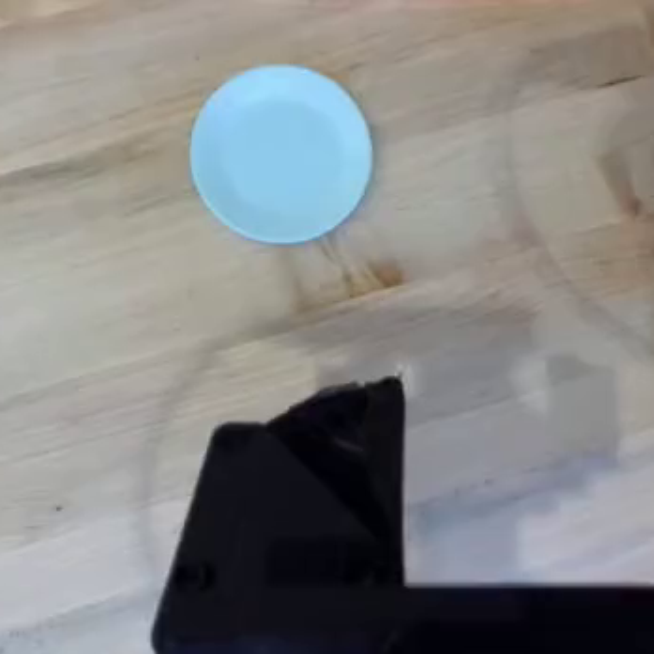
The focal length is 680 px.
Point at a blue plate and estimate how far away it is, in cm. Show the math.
Pixel: (280, 155)
Edge pixels: (190, 154), (373, 154)
Apparent size = 373 − 190 = 183 px
Real size ≈ 11.6 cm
Depth = focal length × real size / apparent size = 680 × 11.6 / 183 = 43.1 cm
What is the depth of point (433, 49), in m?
0.452
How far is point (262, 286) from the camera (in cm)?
44.1
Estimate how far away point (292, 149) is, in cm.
44.1
